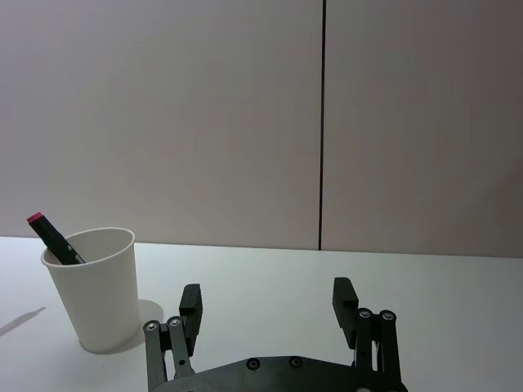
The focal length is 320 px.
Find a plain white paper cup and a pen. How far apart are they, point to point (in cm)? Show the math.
Plain white paper cup: pixel (96, 289), depth ≈ 31.0 cm
Pen: pixel (57, 244), depth ≈ 31.9 cm
Gap in the image plane ≈ 6.1 cm
Depth gap = 31.9 - 31.0 = 0.9 cm
Straight-line distance = √(gap in the image plane² + depth gap²) = √(6.1² + 0.9²) = 6.2 cm
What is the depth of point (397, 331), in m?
0.38
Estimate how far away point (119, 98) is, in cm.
49.9
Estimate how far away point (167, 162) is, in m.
0.53
